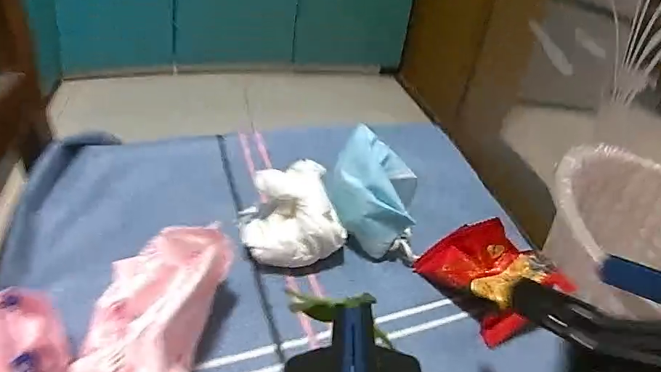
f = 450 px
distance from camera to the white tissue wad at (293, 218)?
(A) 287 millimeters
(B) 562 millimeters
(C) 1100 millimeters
A
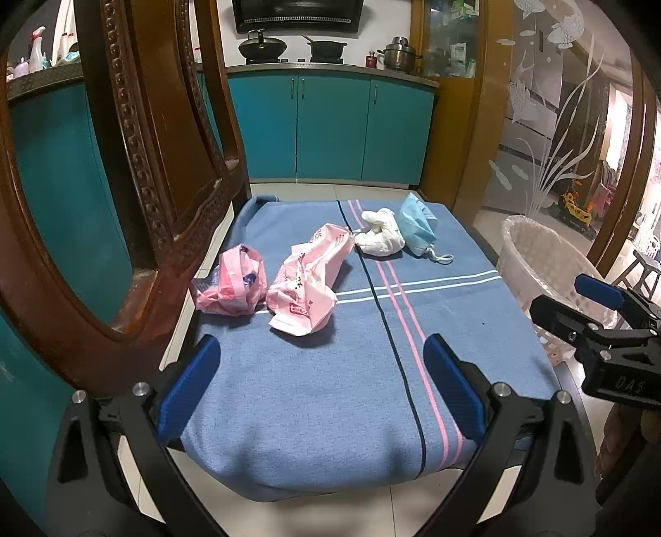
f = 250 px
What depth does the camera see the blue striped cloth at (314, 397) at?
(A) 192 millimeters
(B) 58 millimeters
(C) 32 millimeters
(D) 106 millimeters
A
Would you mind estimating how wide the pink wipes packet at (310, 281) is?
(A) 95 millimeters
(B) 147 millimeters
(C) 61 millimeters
C
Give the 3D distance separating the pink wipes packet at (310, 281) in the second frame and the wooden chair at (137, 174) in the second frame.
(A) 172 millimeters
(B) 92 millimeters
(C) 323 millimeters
A
